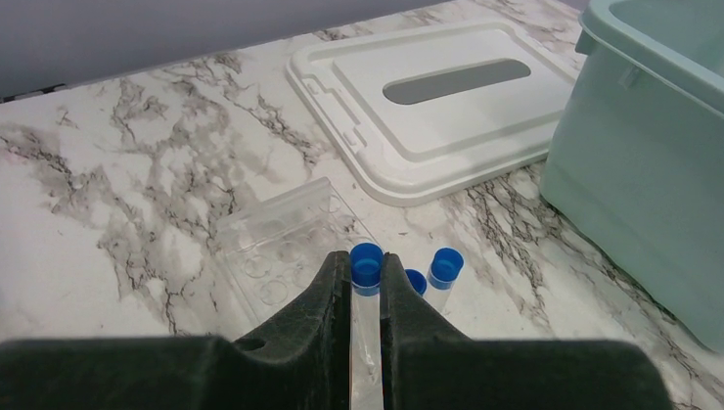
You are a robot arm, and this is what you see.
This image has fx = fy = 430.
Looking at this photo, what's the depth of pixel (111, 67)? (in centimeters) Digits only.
42.6
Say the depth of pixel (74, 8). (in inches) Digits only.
15.1
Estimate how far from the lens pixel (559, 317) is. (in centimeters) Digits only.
26.2
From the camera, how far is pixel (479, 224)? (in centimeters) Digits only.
30.8
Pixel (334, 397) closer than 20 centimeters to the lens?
Yes
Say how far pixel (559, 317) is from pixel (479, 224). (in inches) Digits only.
3.3
